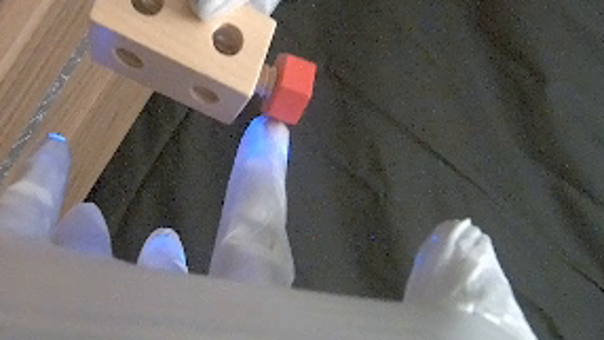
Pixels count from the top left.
<question>camera to the surface at column 5, row 161 distance pls</question>
<answer>0.324 meters.</answer>
<question>camera to the block at column 178, row 34 distance pls</question>
<answer>0.157 meters.</answer>
<question>camera to the surface at column 248, row 17 distance pls</question>
<answer>0.171 meters.</answer>
<question>camera to the surface at column 598, row 224 distance pls</question>
<answer>0.743 meters.</answer>
